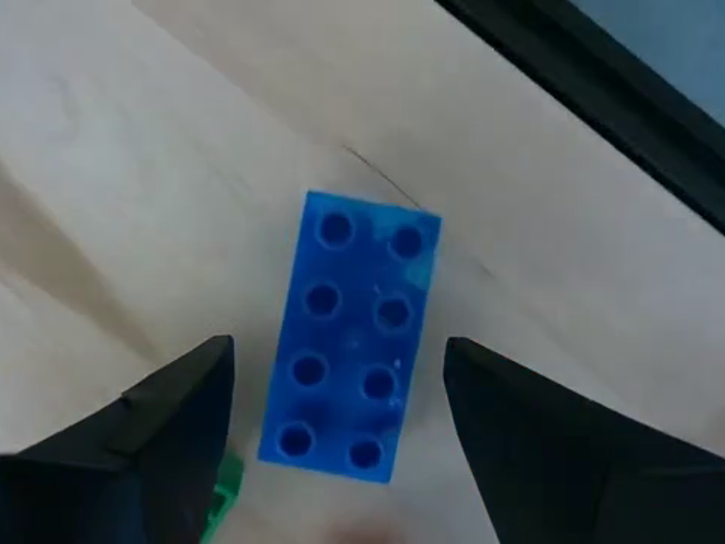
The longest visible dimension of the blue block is 64mm.
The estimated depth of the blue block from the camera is 113mm.
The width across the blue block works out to 32mm.
